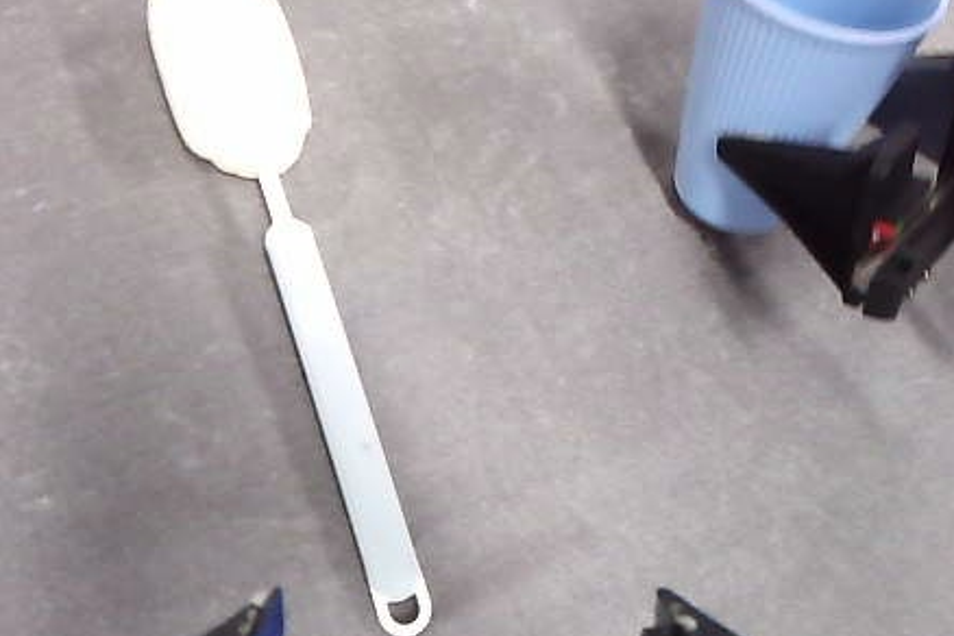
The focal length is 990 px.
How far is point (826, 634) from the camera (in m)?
0.379
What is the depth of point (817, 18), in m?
0.396
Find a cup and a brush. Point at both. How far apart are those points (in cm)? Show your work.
Cup: at (800, 53), depth ≈ 34.5 cm
Brush: at (334, 371), depth ≈ 36.8 cm
Offset in the image plane ≈ 19.8 cm
Depth offset = 36.8 - 34.5 = 2.3 cm
Distance = sqrt(offset in the image plane^2 + depth offset^2) = sqrt(19.8^2 + 2.3^2) = 19.9 cm
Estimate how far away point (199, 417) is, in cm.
37.1
